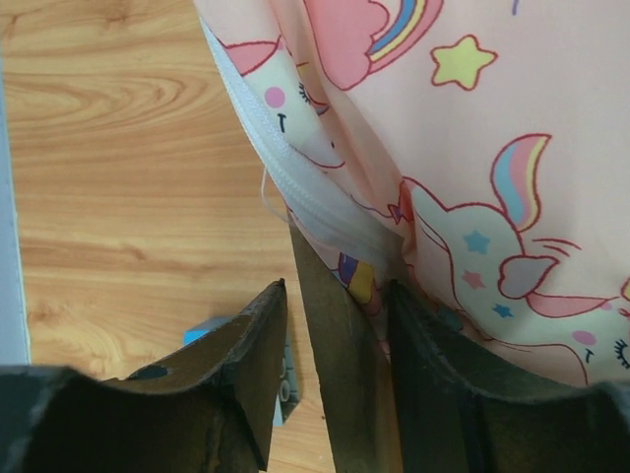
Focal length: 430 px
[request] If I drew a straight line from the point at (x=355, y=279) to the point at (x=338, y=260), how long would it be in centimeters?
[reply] About 0.9 cm
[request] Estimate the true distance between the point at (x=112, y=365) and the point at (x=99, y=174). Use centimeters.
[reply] About 14.5 cm
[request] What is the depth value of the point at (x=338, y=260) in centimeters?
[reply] About 12.8 cm
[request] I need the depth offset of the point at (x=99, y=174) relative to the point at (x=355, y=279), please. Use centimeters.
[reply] About 18.8 cm
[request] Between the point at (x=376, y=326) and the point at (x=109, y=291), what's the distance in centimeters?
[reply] About 25.6 cm
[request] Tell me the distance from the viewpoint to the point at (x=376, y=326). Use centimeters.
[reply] About 14.2 cm
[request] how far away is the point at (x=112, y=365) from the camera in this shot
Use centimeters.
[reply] About 33.5 cm
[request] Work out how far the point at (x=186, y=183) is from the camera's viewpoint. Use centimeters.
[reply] About 29.7 cm
